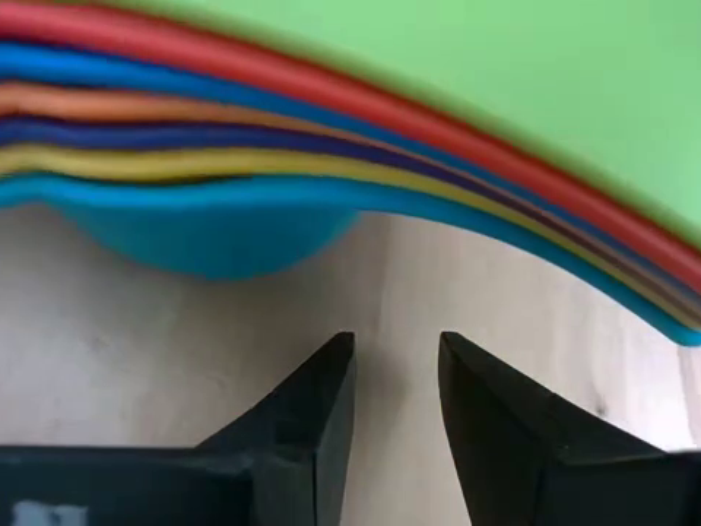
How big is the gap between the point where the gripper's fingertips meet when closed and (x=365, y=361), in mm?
9

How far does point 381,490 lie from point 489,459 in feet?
0.123

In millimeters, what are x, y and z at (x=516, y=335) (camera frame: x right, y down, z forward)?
(44, 19, 127)

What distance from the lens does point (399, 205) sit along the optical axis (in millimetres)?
71

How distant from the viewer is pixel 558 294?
0.137 m

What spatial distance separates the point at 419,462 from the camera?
108 millimetres

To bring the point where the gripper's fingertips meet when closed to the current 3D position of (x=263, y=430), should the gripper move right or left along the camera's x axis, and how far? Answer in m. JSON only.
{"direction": "left", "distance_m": 0.021}

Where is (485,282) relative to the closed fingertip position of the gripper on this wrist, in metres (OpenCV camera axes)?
(0.028, -0.015, 0.023)

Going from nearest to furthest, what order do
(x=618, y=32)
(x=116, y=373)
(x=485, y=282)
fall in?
1. (x=618, y=32)
2. (x=116, y=373)
3. (x=485, y=282)

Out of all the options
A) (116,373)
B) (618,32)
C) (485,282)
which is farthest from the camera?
(485,282)

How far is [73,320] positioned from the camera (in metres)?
0.100

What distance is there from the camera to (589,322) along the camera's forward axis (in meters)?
0.135

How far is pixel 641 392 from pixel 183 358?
0.122 meters

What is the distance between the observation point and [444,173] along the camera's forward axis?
0.064m

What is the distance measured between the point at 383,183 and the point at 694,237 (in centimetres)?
4.2

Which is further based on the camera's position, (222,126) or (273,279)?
(273,279)

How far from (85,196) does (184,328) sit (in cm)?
4.1

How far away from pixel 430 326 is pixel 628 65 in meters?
0.076

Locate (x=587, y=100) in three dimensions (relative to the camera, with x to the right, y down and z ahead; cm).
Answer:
(3.0, -2.1, 6.0)

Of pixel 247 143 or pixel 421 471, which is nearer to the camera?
pixel 247 143

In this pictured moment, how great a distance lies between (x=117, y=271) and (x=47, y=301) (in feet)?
0.049

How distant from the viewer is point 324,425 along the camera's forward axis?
0.064m

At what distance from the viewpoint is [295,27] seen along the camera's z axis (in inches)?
2.07

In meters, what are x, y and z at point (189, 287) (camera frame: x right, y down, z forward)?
(-0.038, 0.006, 0.110)

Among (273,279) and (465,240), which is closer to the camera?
(273,279)

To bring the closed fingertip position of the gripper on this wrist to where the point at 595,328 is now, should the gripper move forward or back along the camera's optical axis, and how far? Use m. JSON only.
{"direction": "forward", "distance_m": 0.026}

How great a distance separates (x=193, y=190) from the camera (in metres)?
0.072
